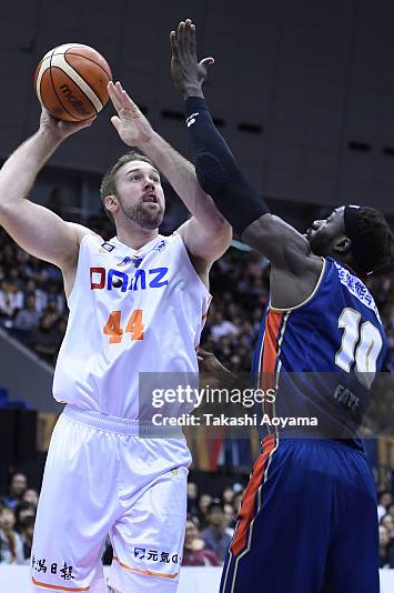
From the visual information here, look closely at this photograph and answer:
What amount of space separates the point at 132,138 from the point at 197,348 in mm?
1018

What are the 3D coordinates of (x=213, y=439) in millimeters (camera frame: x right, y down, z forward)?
(219, 1878, 12971)

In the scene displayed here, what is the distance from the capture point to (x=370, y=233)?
4120mm

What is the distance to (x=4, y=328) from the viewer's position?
54.8 ft

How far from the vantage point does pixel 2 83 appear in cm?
2208

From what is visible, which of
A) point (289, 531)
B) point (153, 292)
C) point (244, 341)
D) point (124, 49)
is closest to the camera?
point (289, 531)

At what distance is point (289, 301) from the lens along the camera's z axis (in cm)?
394

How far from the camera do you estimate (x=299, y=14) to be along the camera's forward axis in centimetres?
2377

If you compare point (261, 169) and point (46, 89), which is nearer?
point (46, 89)

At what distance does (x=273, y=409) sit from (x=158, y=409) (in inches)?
23.9

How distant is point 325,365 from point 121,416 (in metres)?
0.98

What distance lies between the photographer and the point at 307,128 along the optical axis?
961 inches

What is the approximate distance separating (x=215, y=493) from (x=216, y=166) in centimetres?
828

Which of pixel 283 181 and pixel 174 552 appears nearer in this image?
pixel 174 552

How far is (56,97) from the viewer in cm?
470

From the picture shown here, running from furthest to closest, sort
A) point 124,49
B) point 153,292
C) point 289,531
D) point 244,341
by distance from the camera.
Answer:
point 124,49 > point 244,341 > point 153,292 > point 289,531

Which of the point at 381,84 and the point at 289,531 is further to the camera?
the point at 381,84

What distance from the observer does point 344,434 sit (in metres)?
3.99

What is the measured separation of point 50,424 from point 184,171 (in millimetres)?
9148

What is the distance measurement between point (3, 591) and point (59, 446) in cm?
256

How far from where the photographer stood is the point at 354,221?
13.5ft

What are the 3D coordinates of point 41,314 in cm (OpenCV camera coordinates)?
(-271, 32, 1716)

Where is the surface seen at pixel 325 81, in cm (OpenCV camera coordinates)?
(318, -531, 2432)
